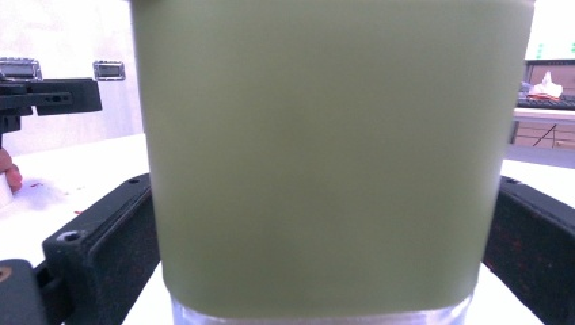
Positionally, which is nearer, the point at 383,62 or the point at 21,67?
the point at 383,62

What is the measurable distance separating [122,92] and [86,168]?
62.09 inches

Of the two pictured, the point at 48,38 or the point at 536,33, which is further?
the point at 48,38

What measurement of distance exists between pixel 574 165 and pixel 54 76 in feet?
7.258

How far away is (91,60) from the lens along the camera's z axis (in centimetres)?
158.4

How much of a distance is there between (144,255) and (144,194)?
1.5 centimetres

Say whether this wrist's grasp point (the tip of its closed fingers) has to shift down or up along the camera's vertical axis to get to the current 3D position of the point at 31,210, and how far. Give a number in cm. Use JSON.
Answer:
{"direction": "down", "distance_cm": 3.3}

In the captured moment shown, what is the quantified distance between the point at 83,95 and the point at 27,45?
1665 mm

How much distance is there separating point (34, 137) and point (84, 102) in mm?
1604

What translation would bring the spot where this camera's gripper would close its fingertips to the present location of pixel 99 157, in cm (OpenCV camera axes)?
(-24.6, -1.2, 25.8)

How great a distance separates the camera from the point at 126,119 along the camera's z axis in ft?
5.655

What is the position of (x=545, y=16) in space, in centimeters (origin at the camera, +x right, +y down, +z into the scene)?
(98.5, -55.3, 111.8)

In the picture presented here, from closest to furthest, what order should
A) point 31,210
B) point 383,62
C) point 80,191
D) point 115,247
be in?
point 383,62 < point 115,247 < point 31,210 < point 80,191

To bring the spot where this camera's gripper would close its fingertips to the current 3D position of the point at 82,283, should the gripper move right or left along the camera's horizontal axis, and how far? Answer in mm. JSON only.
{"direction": "left", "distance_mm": 47}

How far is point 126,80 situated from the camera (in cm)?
168.8

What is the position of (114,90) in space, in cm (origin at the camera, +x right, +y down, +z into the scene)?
(-96.8, -40.3, 164.3)

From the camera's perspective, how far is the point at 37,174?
12.49 inches

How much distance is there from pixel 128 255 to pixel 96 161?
0.355 meters

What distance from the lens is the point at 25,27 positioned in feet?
4.494

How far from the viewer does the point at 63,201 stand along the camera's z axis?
0.827ft

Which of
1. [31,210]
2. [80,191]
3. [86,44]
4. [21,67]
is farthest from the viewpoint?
[86,44]

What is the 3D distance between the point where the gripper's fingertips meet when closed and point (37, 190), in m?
0.294

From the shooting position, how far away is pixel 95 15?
159.5cm

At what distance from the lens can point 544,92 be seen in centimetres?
120.3

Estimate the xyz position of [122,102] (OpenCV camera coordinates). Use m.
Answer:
(-0.947, -0.344, 1.689)

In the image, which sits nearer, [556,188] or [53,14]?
[556,188]

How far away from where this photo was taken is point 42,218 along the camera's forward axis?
0.223m
